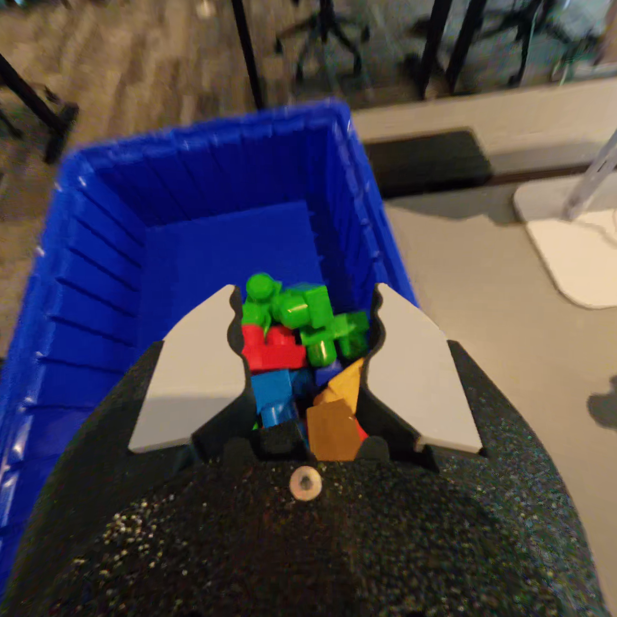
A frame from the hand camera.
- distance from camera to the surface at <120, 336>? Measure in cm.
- 25 centimetres
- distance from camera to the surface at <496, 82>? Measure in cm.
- 158 centimetres
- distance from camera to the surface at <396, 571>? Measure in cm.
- 4 centimetres
